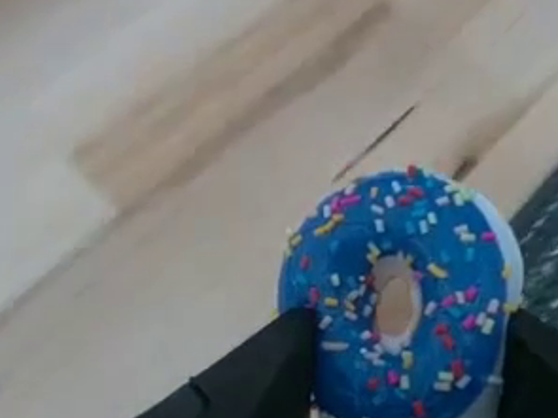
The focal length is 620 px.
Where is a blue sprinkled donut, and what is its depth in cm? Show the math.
Pixel: (400, 305)
Endpoints: (279, 287), (503, 335)
Span in pixels = √((503 − 279)² + (335 − 287)²) = 229 px
True span ≈ 3.8 cm
Distance from the camera = focal length × true span ÷ span in pixels = 620 × 3.8 ÷ 229 = 10.3 cm
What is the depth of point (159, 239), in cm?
14.1
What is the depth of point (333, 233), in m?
0.104
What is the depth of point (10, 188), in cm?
14.6
